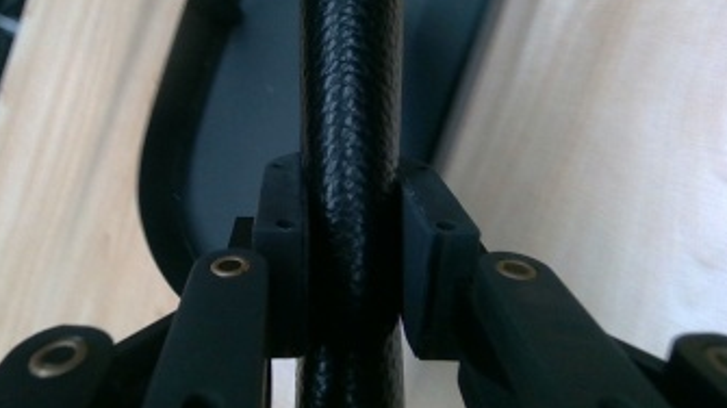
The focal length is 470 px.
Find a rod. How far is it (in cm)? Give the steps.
Location: (350, 70)
Endpoints: (302, 167), (396, 167)
Apparent span = 396 - 302 = 94 px
Real span: about 1.9 cm
Depth = focal length * real span / apparent span = 470 * 1.9 / 94 = 9.5 cm
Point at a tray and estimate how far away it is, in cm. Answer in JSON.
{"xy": [198, 111], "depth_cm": 27.1}
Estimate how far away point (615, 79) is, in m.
0.181
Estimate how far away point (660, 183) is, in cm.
17.0
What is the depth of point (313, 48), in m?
0.094
